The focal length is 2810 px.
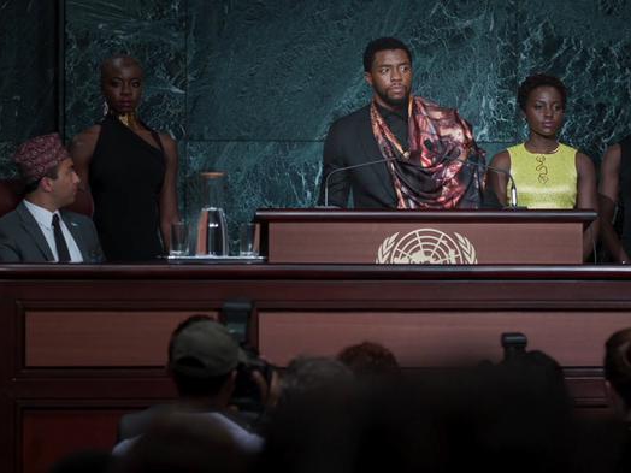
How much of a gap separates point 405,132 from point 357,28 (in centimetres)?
457

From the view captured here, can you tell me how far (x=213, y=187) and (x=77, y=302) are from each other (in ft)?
5.49

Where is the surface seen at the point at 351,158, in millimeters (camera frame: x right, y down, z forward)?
(173, -381, 13655)

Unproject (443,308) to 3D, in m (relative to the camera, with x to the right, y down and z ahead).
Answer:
(0.46, 0.26, 10.10)

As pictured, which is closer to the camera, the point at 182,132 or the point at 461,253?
the point at 461,253

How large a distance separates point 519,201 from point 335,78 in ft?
14.8

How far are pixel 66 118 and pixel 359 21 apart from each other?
2077 mm

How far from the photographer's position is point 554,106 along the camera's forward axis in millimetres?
14205

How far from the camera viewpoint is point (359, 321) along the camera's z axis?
10054 millimetres

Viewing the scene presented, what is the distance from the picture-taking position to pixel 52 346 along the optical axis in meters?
9.94

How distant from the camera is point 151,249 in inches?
586

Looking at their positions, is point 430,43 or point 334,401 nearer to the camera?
point 334,401

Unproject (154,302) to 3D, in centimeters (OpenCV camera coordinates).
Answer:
(-57, 24, 999)

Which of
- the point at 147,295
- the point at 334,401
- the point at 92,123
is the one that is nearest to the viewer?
the point at 334,401

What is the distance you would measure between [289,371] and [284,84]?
15.0 metres

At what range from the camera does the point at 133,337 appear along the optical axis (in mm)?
9954

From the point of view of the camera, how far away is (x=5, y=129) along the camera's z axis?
1778 centimetres

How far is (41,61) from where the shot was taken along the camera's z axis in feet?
58.9

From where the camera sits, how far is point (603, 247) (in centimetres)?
1413

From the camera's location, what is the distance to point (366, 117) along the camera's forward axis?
13.8 meters

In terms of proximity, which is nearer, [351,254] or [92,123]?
[351,254]

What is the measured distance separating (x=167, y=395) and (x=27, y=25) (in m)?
8.35

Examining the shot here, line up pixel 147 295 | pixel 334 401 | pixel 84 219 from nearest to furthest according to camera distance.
pixel 334 401, pixel 147 295, pixel 84 219
